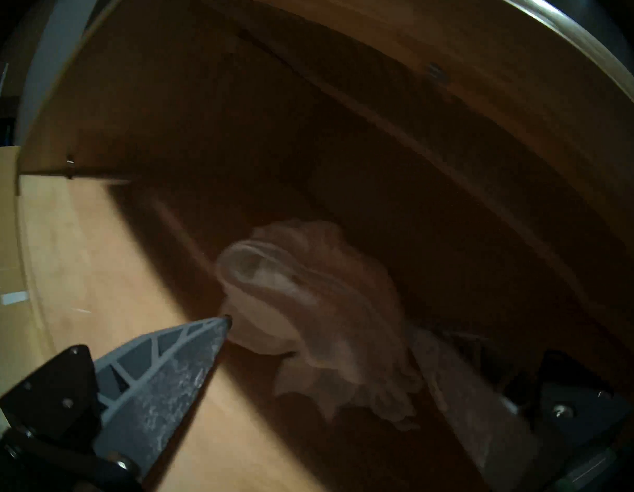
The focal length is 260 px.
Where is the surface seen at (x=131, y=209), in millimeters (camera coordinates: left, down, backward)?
(137, -27, -174)

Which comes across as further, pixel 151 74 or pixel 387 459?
pixel 151 74

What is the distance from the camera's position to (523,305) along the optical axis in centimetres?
28.5

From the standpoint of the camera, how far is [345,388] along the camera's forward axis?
136 mm

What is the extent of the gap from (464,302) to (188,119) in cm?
38.0

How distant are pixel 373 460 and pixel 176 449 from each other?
0.107m

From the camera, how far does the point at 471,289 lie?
316mm

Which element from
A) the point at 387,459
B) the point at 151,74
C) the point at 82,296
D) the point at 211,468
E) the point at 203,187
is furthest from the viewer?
the point at 203,187

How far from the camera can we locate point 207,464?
0.295ft

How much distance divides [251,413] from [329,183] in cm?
32.9

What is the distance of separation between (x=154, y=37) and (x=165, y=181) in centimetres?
12.0

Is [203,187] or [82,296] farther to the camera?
[203,187]

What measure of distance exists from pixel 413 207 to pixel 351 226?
94 millimetres

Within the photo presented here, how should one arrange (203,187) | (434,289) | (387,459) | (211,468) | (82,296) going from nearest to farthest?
(211,468) < (82,296) < (387,459) < (203,187) < (434,289)

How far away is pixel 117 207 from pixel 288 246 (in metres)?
0.128

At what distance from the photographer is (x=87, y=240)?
0.134 metres

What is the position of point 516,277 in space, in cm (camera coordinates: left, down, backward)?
(-24.8, 4.0, -28.7)

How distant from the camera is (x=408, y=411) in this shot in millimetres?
150

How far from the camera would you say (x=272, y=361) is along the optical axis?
0.147m

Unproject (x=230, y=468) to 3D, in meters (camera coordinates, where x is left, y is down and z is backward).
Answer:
(0.037, 0.096, -0.094)

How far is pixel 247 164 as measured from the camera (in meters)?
0.310

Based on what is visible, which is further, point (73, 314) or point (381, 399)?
point (381, 399)

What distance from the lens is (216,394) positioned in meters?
0.116
